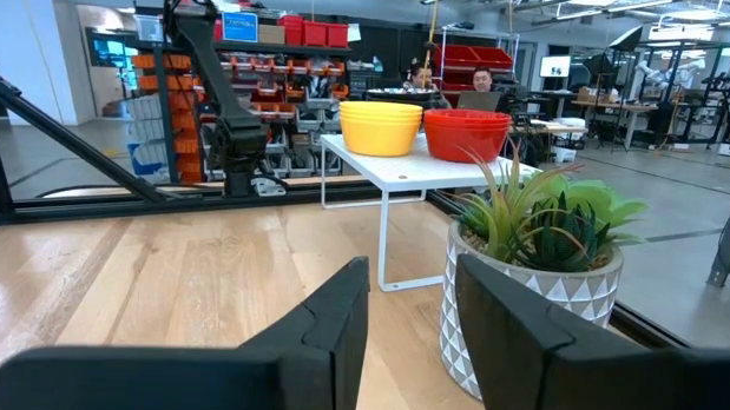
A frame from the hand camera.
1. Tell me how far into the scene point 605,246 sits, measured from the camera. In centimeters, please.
About 27.1 cm
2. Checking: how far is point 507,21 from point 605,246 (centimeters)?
About 533.7 cm
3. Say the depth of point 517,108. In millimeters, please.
About 2993 mm
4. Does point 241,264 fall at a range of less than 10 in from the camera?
No
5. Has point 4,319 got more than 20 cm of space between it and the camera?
Yes
